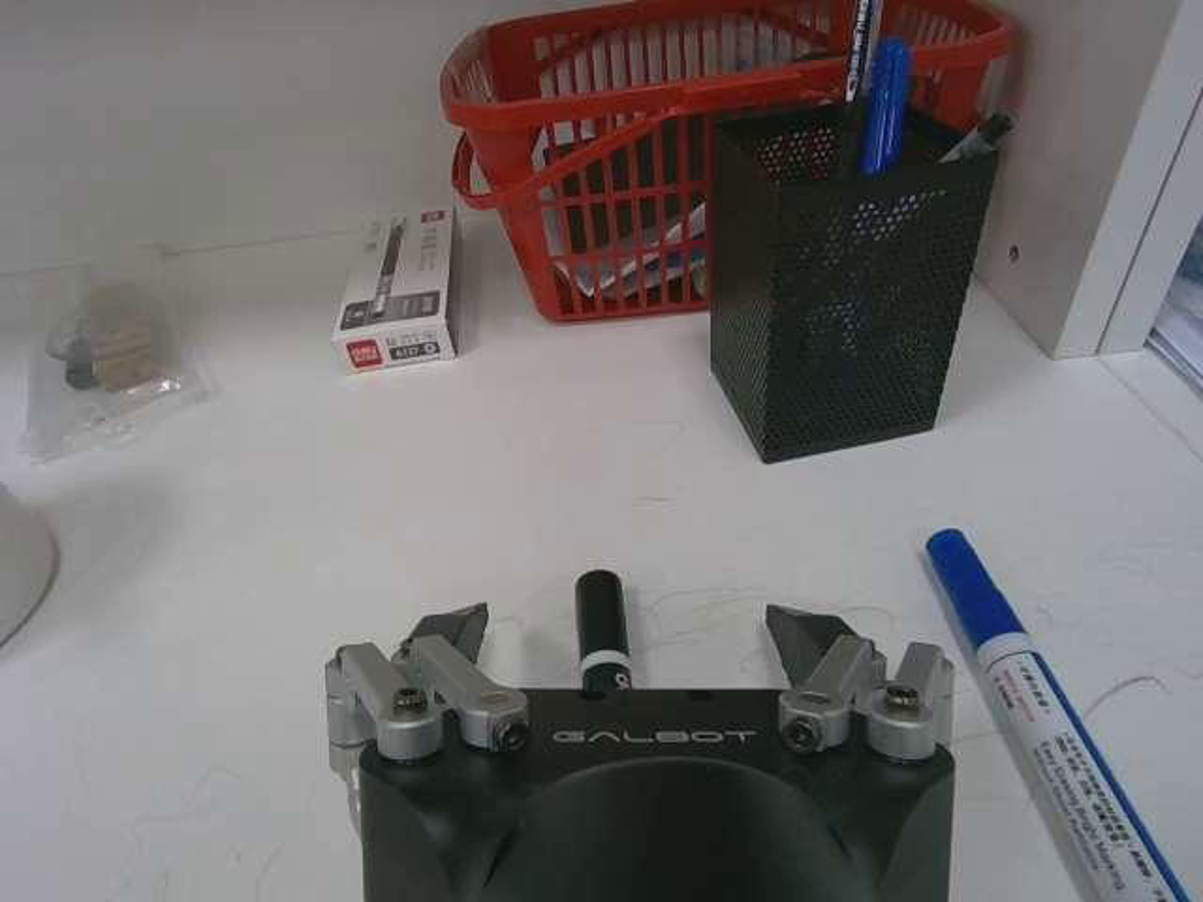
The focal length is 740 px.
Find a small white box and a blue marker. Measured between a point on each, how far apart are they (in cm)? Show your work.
Small white box: at (397, 286), depth ~ 39.3 cm
Blue marker: at (1053, 715), depth ~ 19.0 cm
Gap across the image ~ 27.6 cm
Depth gap = 39.3 - 19.0 = 20.3 cm
Straight-line distance = sqrt(gap across the image**2 + depth gap**2) = sqrt(27.6**2 + 20.3**2) = 34.3 cm
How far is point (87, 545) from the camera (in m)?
0.30
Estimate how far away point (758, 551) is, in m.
0.26
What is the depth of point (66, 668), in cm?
25.4
